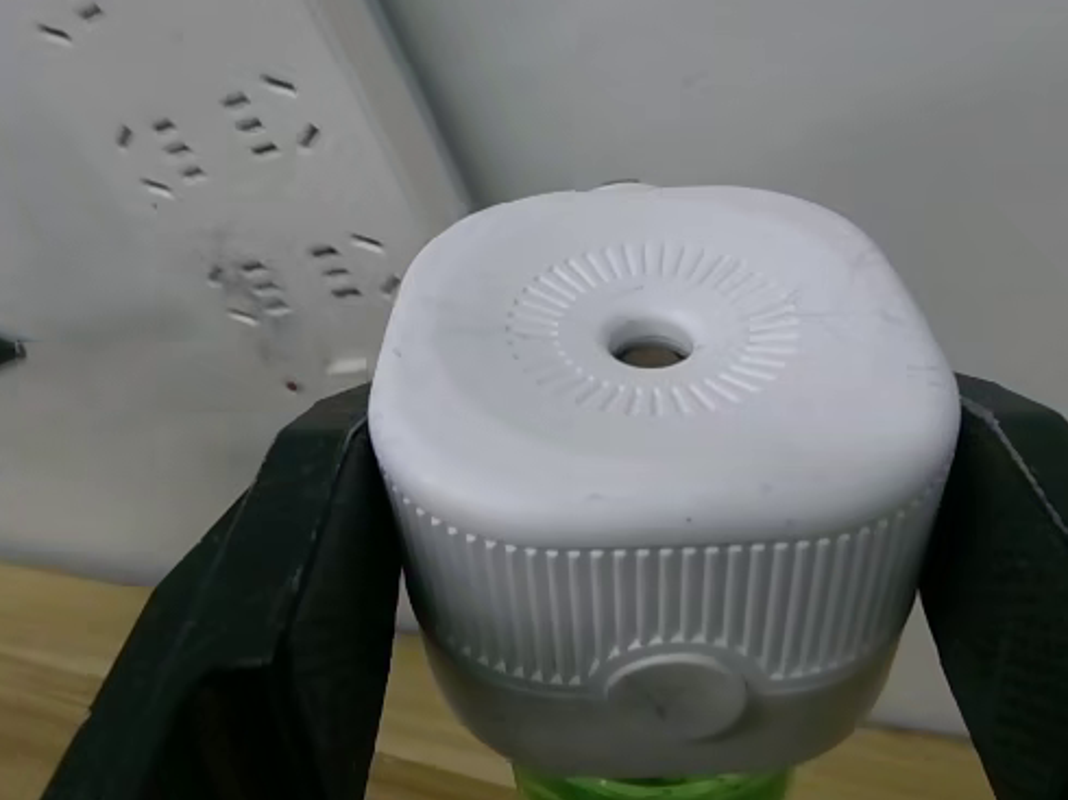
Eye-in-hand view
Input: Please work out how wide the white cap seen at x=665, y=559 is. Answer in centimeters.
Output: roughly 4.7 cm
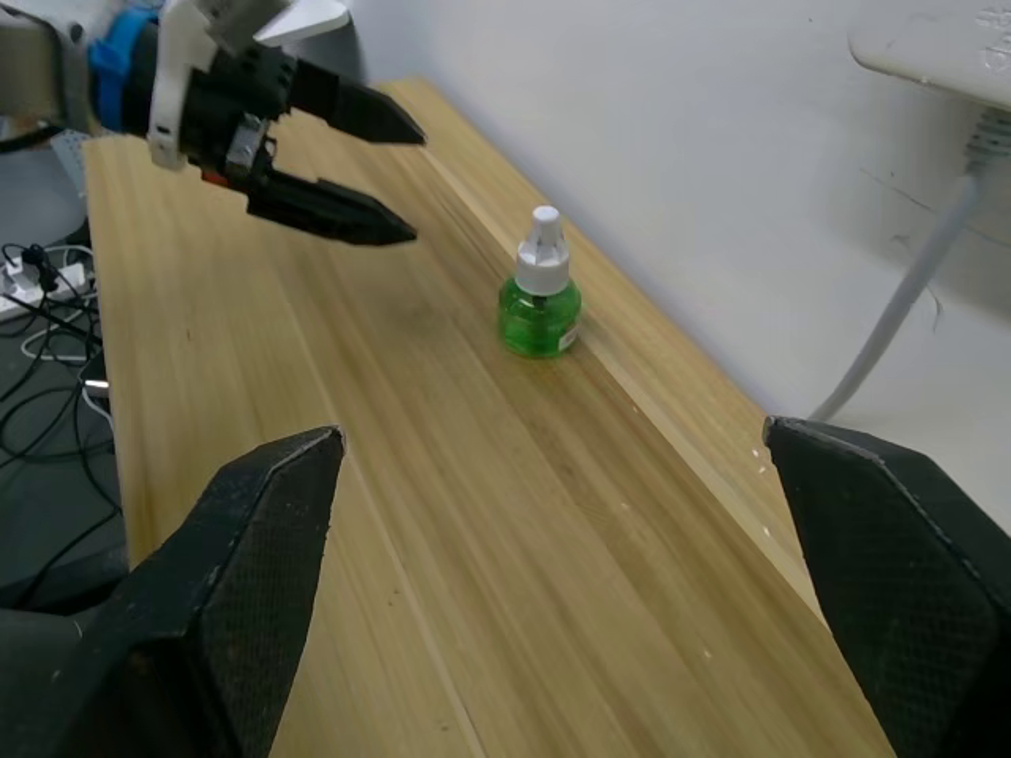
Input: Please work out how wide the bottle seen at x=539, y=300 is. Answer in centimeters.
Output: roughly 3.7 cm
